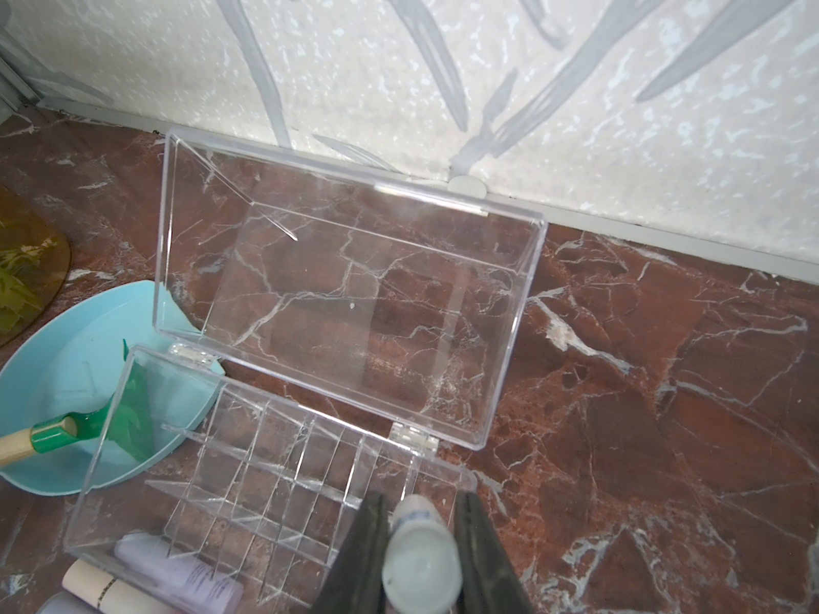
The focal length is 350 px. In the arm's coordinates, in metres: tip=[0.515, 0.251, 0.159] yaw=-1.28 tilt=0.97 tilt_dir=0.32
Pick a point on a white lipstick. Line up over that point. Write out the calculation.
White lipstick: pixel (421, 564)
Where the gripper would land: (420, 506)
Offset right in the image: about 0.001 m
Offset up in the image: about -0.012 m
Image right, in the arm's axes = (cos(yaw), sin(yaw)) = (cos(-1.28), sin(-1.28)) = (0.287, -0.958)
Image up, in the arm's axes = (-sin(yaw), cos(yaw)) = (0.958, 0.287)
Move = offset right * image right + offset up * image up = 0.001 * (0.287, -0.958) + (-0.012) * (0.958, 0.287) = (-0.011, -0.004) m
Target = tip + move = (0.515, 0.251) + (-0.011, -0.004) = (0.504, 0.247) m
Distance to move = sqrt((-0.011)^2 + (-0.004)^2) = 0.012 m
Lined up before the move (within 0.02 m)? 0.012 < 0.02, so yes
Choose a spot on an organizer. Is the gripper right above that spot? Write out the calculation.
Organizer: pixel (108, 425)
Where the gripper would land: (420, 506)
Offset right in the image: about -0.219 m
Offset up in the image: about 0.047 m
Image right, in the arm's axes = (cos(yaw), sin(yaw)) = (cos(-1.28), sin(-1.28)) = (0.287, -0.958)
Image up, in the arm's axes = (-sin(yaw), cos(yaw)) = (0.958, 0.287)
Move = offset right * image right + offset up * image up = -0.219 * (0.287, -0.958) + 0.047 * (0.958, 0.287) = (-0.018, 0.223) m
Target = tip + move = (0.515, 0.251) + (-0.018, 0.223) = (0.497, 0.474) m
Distance to move = sqrt((-0.018)^2 + 0.223^2) = 0.224 m
Lined up (within 0.02 m)? 0.224 >= 0.02, so no
